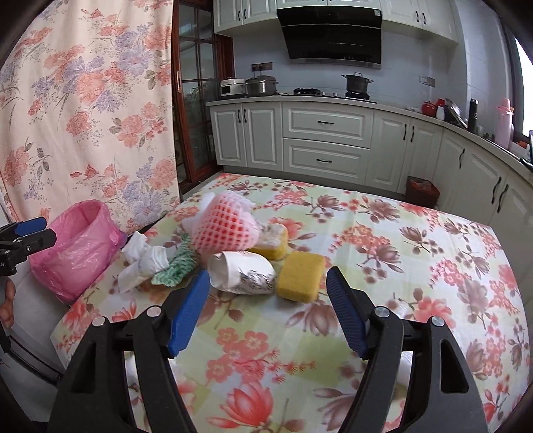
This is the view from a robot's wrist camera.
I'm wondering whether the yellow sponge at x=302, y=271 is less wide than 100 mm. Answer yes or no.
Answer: yes
